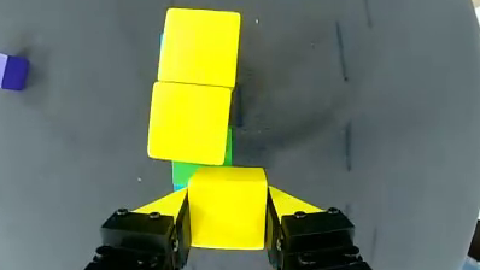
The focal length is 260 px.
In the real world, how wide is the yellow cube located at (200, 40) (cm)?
3.0 cm, roughly.
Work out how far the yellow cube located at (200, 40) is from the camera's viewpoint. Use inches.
Around 3.8 in.
